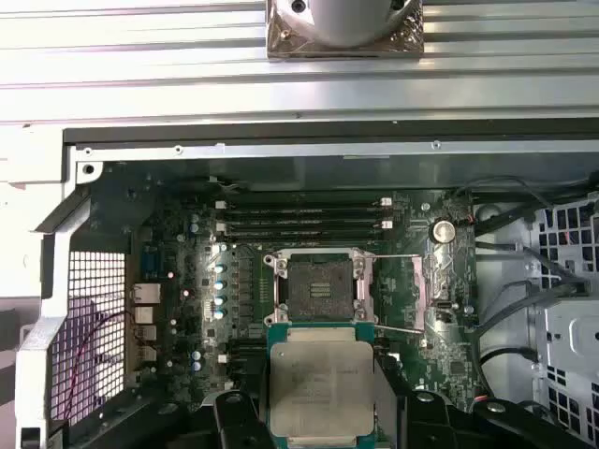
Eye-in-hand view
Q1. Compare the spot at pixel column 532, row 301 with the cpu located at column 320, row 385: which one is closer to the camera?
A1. The cpu located at column 320, row 385.

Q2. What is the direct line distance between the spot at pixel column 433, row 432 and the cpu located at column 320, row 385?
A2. Around 71 millimetres.

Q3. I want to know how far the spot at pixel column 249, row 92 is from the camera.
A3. Around 382 millimetres.

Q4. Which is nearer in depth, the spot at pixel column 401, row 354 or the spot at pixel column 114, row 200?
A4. The spot at pixel column 114, row 200.

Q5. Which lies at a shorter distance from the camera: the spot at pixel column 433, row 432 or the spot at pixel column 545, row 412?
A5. The spot at pixel column 433, row 432.

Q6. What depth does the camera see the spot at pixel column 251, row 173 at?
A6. Around 296 millimetres.

